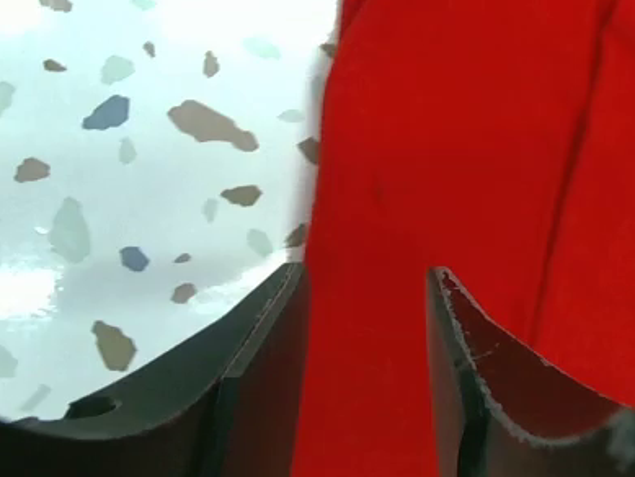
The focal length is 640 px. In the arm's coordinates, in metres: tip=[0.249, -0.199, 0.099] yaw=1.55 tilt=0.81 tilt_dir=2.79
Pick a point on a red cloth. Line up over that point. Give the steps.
Red cloth: at (555, 93)
Going straight down, the gripper lands at: (295, 220)
Error right in the image ≈ 0.107 m
Error up in the image ≈ 0.047 m
Image right, in the arm's axes = (cos(yaw), sin(yaw)) = (cos(1.55), sin(1.55)) = (0.021, 1.000)
Image up, in the arm's axes = (-sin(yaw), cos(yaw)) = (-1.000, 0.021)
Move = error right × image right + error up × image up = 0.107 × (0.021, 1.000) + 0.047 × (-1.000, 0.021) = (-0.045, 0.108) m
Target = tip + move = (0.249, -0.199) + (-0.045, 0.108) = (0.204, -0.091) m
Distance to move = √((-0.045)² + 0.108²) = 0.117 m
Lined up before moving (within 0.02 m)? 0.117 ≥ 0.02, so no
